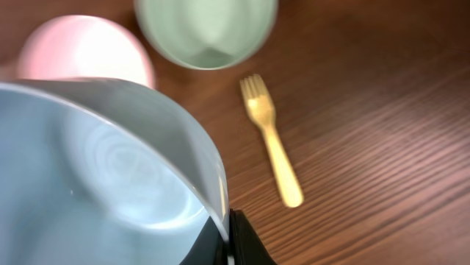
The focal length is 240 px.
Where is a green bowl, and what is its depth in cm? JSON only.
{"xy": [206, 33], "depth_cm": 26.4}
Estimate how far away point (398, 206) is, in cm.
28.9
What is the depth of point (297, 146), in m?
0.281
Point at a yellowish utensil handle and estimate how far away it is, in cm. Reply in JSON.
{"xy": [286, 179], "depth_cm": 28.4}
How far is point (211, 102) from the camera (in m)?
0.276
